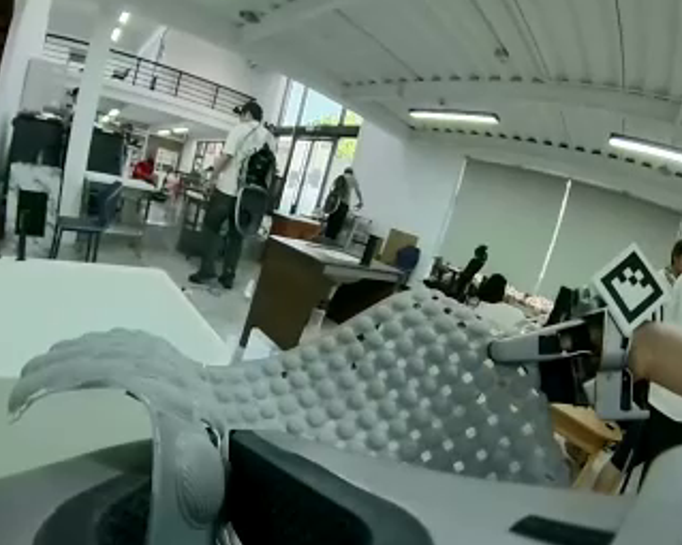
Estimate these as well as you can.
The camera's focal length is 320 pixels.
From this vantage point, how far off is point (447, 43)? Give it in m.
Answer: around 2.909 m
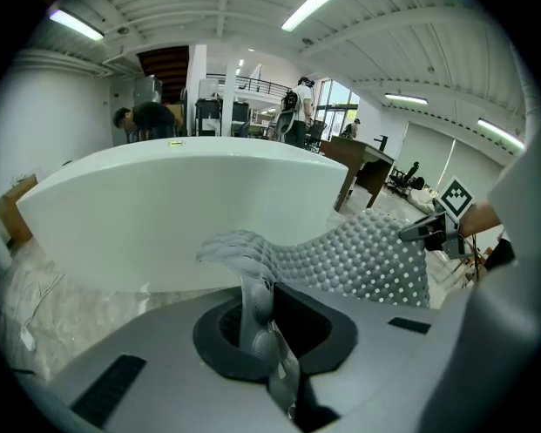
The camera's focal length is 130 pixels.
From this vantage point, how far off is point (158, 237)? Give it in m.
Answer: around 0.298 m
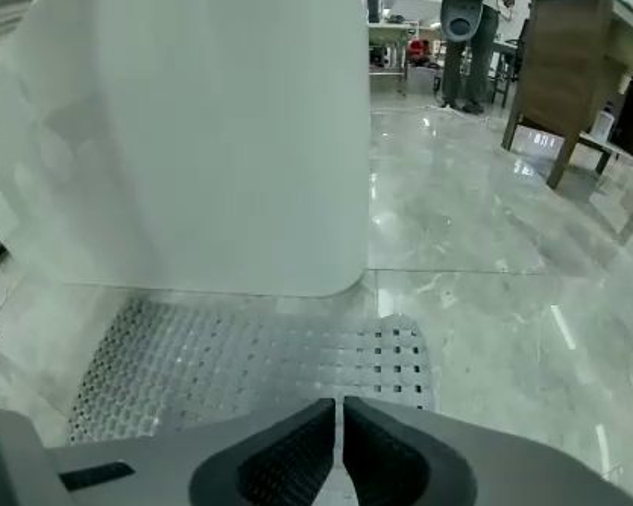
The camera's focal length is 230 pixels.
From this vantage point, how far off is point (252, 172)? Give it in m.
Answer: around 0.271 m
